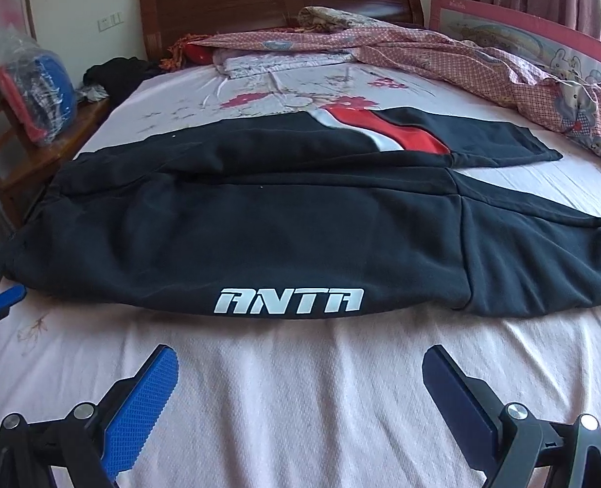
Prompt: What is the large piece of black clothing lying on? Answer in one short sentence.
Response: It is lying on a bed covered with a pale sheet.

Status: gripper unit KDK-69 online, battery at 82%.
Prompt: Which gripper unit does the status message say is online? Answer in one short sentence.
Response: The gripper unit online is KDK-69.

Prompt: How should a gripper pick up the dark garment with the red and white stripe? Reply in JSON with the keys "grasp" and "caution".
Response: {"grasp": "pinch a fold or edge of the fabric gently between the two fingers", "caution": "lift slowly so the sheet underneath isn't pulled up too"}

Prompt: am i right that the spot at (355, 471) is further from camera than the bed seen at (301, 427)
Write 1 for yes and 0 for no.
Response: 0

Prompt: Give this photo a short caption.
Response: Robot gripper facing trousers laid flat

